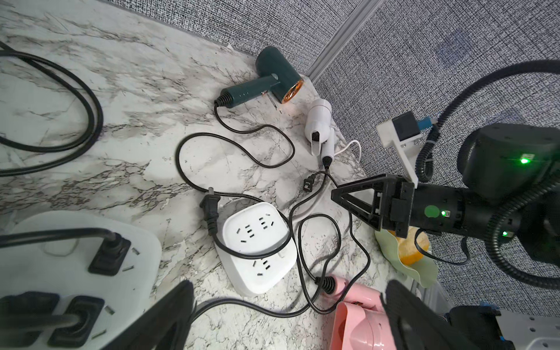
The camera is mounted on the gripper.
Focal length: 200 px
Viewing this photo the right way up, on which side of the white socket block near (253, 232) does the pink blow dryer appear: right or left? Right
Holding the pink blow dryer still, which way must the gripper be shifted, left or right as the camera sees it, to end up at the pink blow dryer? Right
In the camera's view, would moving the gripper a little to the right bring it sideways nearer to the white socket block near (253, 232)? No
